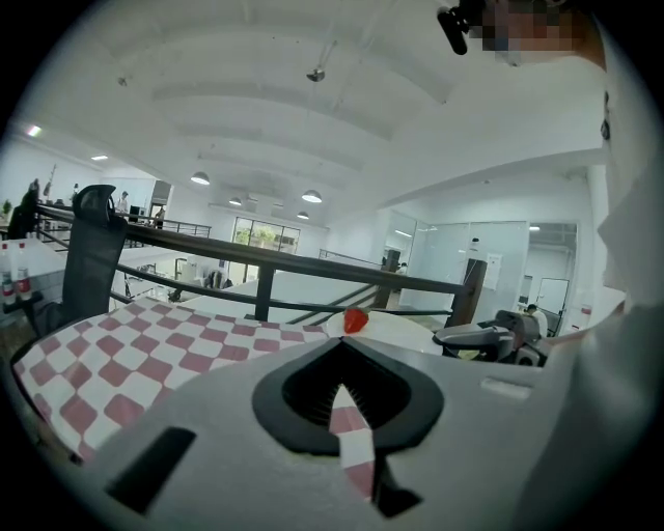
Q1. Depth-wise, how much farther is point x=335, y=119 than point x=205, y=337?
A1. 2.14 m

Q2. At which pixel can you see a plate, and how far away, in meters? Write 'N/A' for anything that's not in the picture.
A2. x=405, y=329, 0.21 m

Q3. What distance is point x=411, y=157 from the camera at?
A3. 2.17 m

